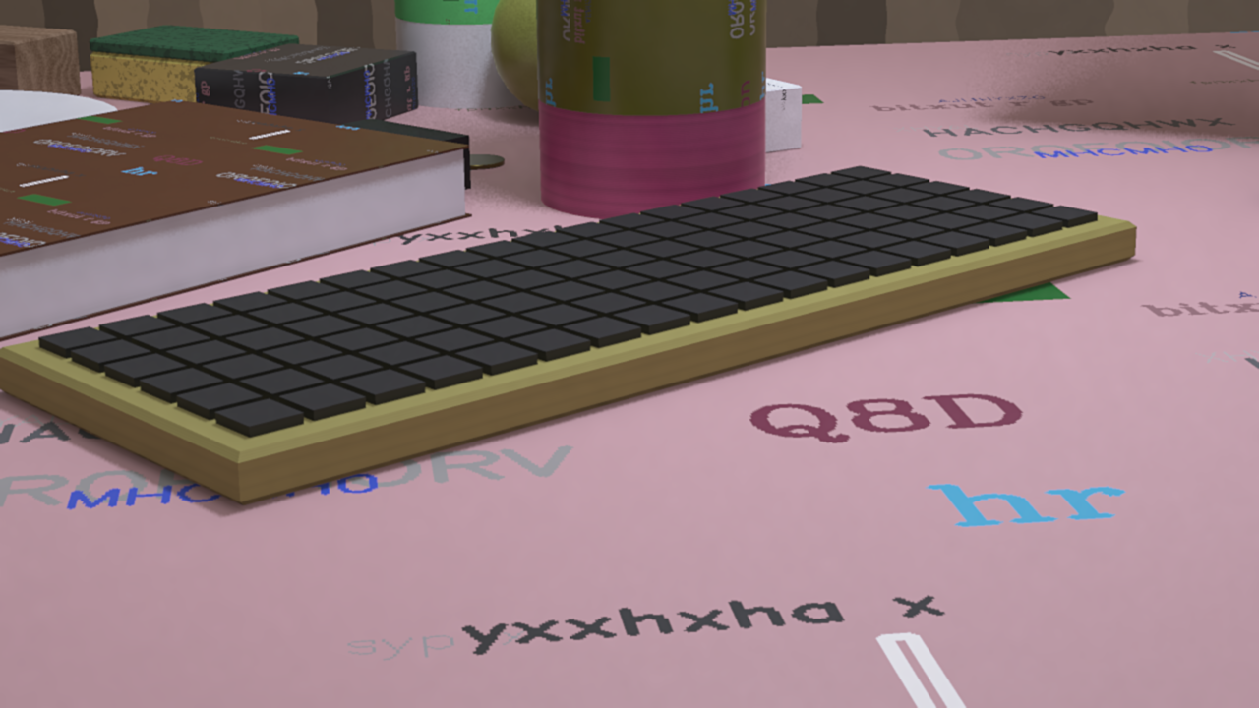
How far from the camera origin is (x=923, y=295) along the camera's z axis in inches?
27.79

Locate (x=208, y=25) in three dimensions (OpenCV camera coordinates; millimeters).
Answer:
(-704, -550, 3771)

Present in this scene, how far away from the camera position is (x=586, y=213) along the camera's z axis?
2.790 ft

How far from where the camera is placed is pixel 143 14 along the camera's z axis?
3.82 m

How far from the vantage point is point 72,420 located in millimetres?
612

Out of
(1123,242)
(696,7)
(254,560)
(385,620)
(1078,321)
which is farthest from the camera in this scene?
(696,7)

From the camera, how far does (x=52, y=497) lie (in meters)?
0.56

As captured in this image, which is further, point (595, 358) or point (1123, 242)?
point (1123, 242)

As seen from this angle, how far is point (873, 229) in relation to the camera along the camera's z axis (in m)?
0.76

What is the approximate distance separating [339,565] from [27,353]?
0.17m

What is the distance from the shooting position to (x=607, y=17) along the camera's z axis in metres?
0.82

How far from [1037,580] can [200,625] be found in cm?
18.4

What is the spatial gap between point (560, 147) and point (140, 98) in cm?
32.9

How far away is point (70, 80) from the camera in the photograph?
1112mm

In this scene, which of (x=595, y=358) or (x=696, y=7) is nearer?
(x=595, y=358)

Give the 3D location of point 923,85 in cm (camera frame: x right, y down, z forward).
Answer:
(14.6, -13.4, 112.2)

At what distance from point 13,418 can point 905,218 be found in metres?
0.31
